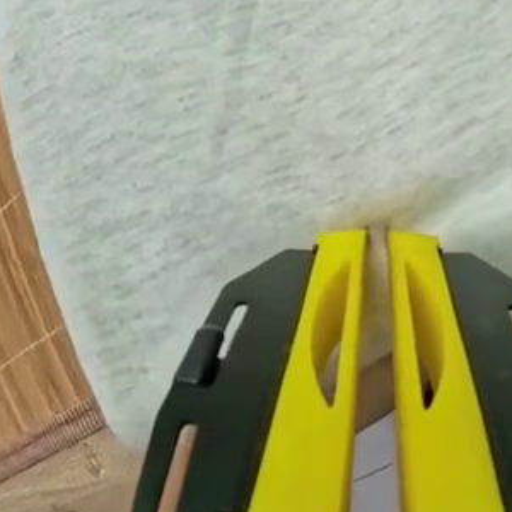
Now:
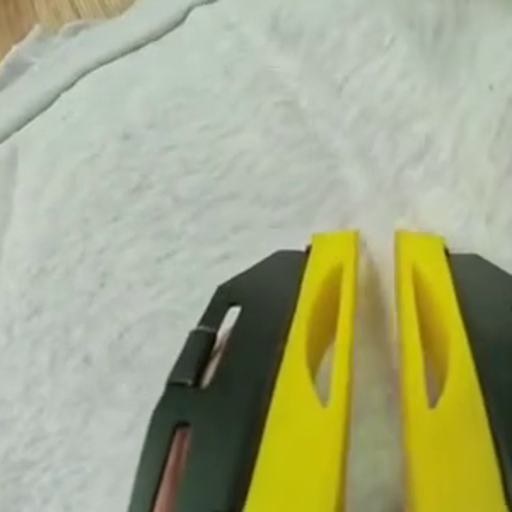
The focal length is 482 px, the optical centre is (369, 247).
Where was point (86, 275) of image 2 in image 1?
out of view
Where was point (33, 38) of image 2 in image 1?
out of view
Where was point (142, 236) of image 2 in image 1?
out of view
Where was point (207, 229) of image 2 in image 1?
out of view
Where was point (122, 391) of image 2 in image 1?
out of view
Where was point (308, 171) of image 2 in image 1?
out of view
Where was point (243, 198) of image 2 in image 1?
out of view
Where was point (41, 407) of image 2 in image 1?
out of view
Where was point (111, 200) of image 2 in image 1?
out of view
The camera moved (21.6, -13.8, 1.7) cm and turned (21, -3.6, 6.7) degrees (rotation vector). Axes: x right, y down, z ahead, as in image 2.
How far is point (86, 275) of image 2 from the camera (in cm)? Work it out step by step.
Match in image 1: out of view, so can't triangulate
Estimated depth ~ 25.7 cm
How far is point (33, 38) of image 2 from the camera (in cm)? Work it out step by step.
Match in image 1: out of view, so can't triangulate
Estimated depth ~ 37.5 cm
